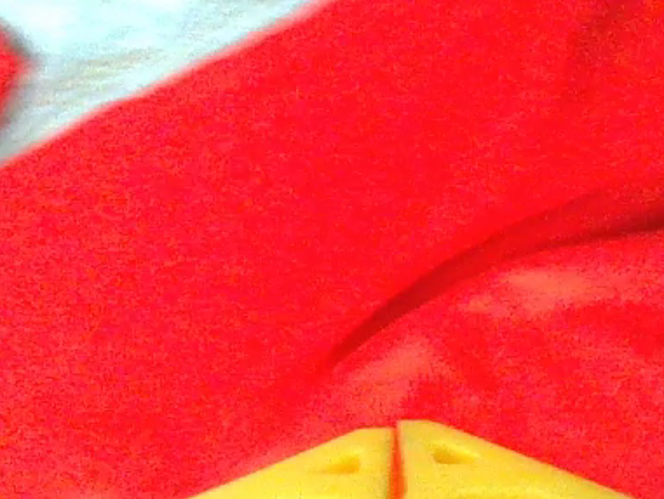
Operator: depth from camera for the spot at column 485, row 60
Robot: roughly 16.4 centimeters
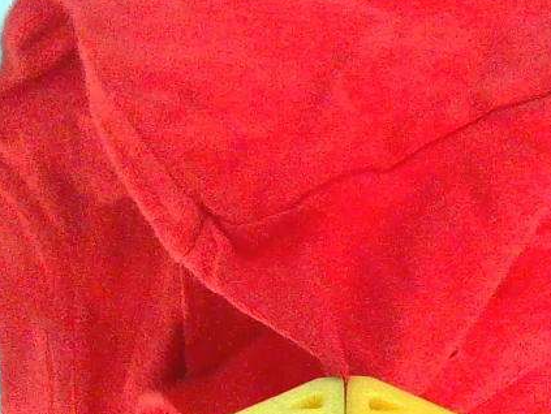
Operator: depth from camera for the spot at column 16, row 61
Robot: roughly 16.8 centimeters
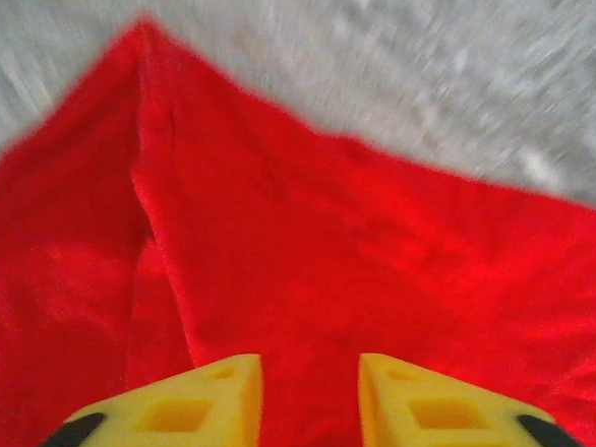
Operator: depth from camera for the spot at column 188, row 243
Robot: roughly 16.1 centimeters
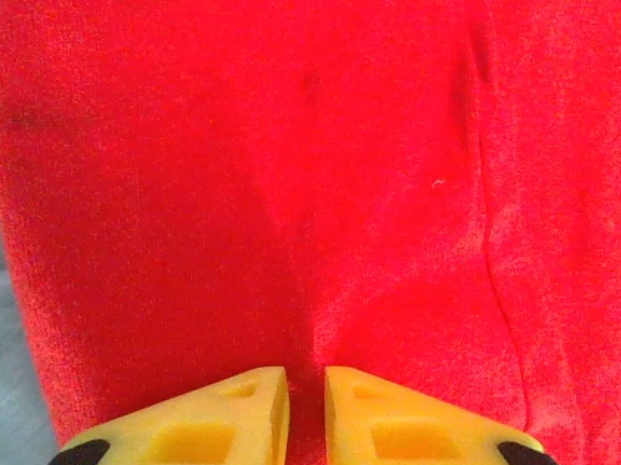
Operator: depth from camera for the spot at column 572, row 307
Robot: roughly 13.0 centimeters
